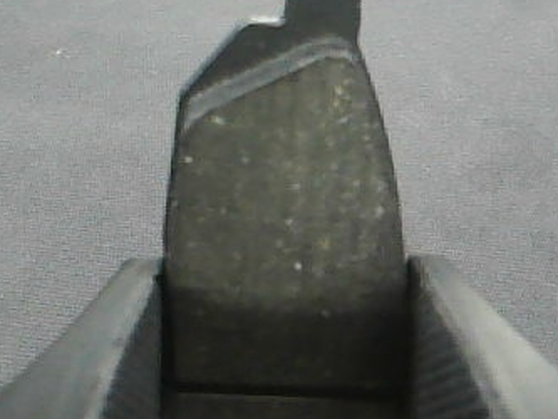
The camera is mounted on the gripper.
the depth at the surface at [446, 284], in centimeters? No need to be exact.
12 cm
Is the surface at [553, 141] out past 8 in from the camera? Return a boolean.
true
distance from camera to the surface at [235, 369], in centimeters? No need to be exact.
12 cm
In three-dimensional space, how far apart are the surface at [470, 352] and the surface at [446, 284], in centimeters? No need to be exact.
2 cm
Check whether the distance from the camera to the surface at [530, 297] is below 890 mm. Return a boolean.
true
